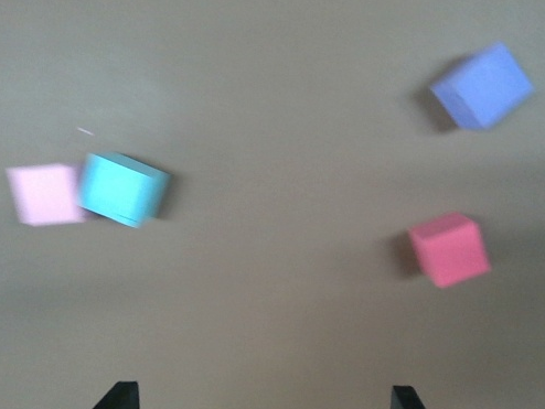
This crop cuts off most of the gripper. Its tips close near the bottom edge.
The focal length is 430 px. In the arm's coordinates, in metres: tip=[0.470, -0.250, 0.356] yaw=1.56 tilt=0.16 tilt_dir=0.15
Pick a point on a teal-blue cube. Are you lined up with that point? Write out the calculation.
Teal-blue cube: pixel (124, 190)
Where the gripper would land: (275, 224)
Offset right in the picture: about -0.155 m
Offset up in the picture: about 0.052 m
Picture right, in the arm's axes = (cos(yaw), sin(yaw)) = (cos(1.56), sin(1.56)) = (0.011, 1.000)
Picture up, in the arm's axes = (-sin(yaw), cos(yaw)) = (-1.000, 0.011)
Move = offset right * picture right + offset up * picture up = -0.155 * (0.011, 1.000) + 0.052 * (-1.000, 0.011) = (-0.054, -0.154) m
Goal = tip + move = (0.470, -0.250) + (-0.054, -0.154) = (0.416, -0.404) m
Length of the move = sqrt((-0.054)^2 + (-0.154)^2) = 0.163 m
Lined up (within 0.02 m)? 0.163 >= 0.02, so no
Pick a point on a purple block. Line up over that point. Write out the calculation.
Purple block: pixel (44, 190)
Where the gripper would land: (275, 224)
Offset right in the picture: about -0.249 m
Offset up in the picture: about 0.051 m
Picture right, in the arm's axes = (cos(yaw), sin(yaw)) = (cos(1.56), sin(1.56)) = (0.011, 1.000)
Picture up, in the arm's axes = (-sin(yaw), cos(yaw)) = (-1.000, 0.011)
Move = offset right * picture right + offset up * picture up = -0.249 * (0.011, 1.000) + 0.051 * (-1.000, 0.011) = (-0.054, -0.248) m
Goal = tip + move = (0.470, -0.250) + (-0.054, -0.248) = (0.416, -0.498) m
Length of the move = sqrt((-0.054)^2 + (-0.248)^2) = 0.254 m
Lined up already (within 0.02 m)? 0.254 >= 0.02, so no
